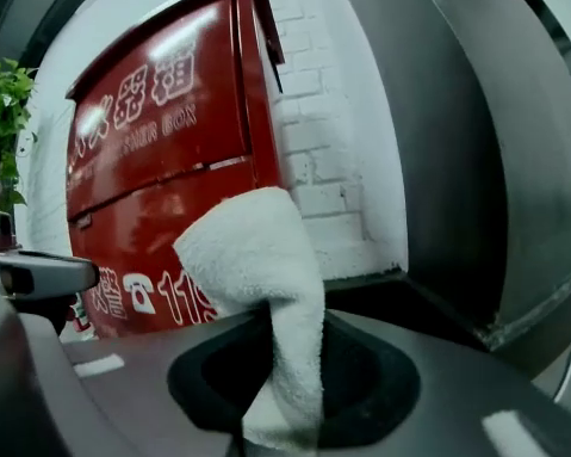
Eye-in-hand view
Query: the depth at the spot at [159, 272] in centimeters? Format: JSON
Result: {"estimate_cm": 14.2}
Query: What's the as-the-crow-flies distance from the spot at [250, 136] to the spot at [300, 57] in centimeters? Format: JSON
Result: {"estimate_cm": 37.9}
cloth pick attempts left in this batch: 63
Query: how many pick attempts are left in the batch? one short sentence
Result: There are 63 pick attempts left.
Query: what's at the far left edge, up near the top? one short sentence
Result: It's a plant with green leaves.
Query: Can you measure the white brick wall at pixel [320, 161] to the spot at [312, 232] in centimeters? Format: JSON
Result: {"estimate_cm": 14.1}
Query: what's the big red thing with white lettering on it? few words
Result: A fire extinguisher box
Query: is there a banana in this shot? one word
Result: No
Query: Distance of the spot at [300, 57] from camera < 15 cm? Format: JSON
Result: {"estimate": false}
